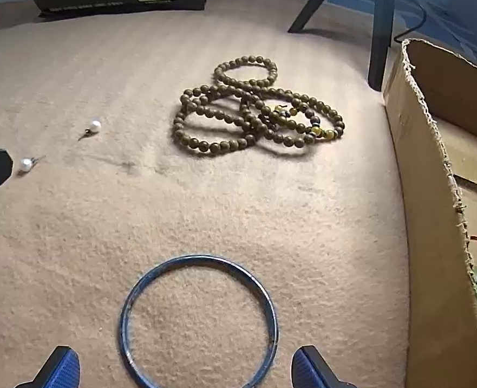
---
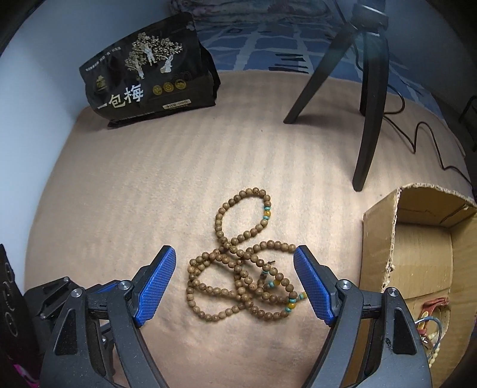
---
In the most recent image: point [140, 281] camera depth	75mm
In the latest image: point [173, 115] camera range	262mm
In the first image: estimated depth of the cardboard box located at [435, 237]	130mm
